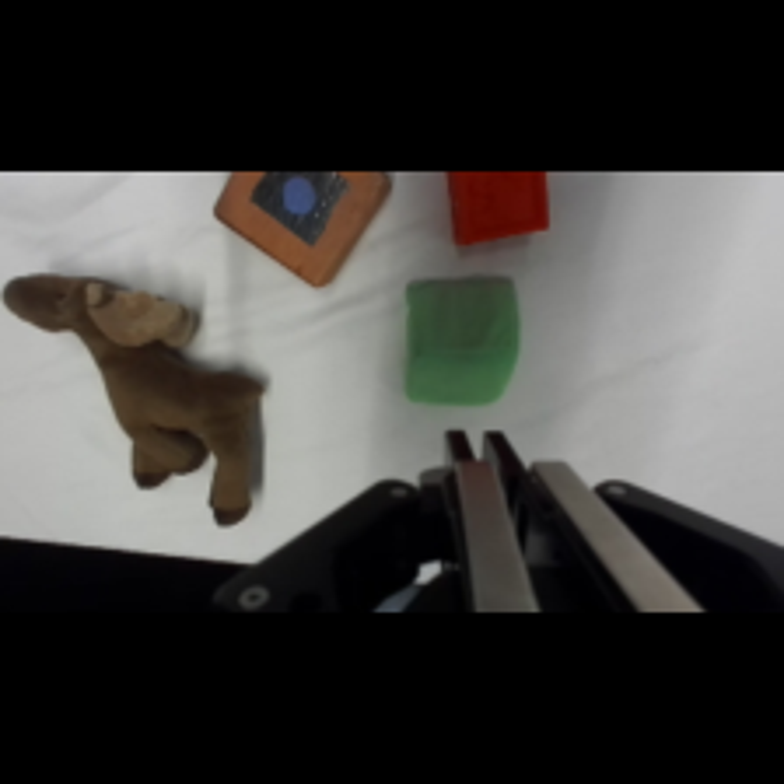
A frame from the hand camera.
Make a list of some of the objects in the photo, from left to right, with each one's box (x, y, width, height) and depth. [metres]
1. brown plush moose: [4, 276, 258, 249], 0.321 m
2. orange wooden block: [214, 172, 178, 115], 0.289 m
3. red block: [448, 172, 102, 73], 0.268 m

